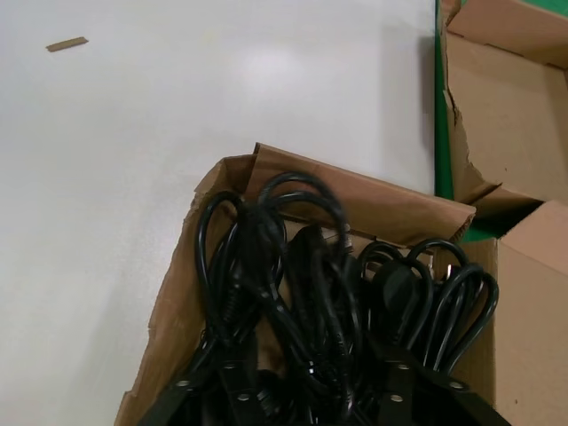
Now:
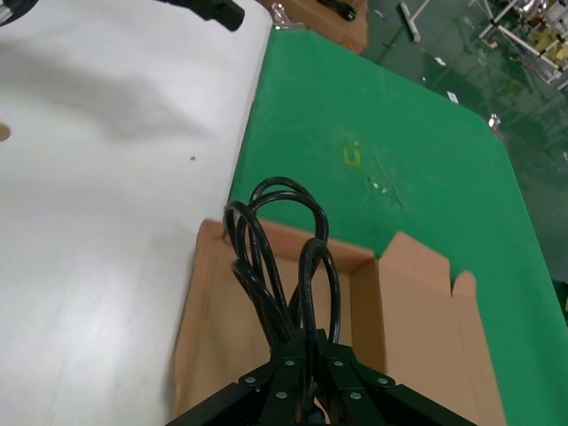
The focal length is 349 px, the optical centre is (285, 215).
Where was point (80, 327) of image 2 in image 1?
[346, 87]
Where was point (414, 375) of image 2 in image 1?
out of view
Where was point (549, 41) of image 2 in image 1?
out of view
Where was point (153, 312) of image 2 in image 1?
[398, 83]
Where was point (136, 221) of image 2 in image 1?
[365, 14]
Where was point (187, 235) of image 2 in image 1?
[409, 28]
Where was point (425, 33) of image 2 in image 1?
out of view
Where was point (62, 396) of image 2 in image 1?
[347, 132]
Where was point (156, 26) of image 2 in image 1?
out of view
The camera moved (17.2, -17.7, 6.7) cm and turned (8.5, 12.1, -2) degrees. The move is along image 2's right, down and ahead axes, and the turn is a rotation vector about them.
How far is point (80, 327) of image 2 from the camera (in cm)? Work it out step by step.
Same point in image 1: (346, 87)
Lens distortion: small
With the camera's turn undone = (346, 87) rotated by (-8.5, -12.1, 2) degrees = (274, 145)
Shift in x = 274 - 80 = 194 px
Pixels from centre = 274 - 285 = -11 px
Depth = (focal length · move right - pixels from centre · move ahead) / shift = (349 · 17.2 - (-11) · 6.7) / 194 = (6002.8 - (-73.7)) / 194 = 6076.5 / 194 = 31.3 cm
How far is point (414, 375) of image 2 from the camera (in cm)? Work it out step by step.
Same point in image 1: out of view, so can't triangulate
Depth by eye ≈ 37.4 cm
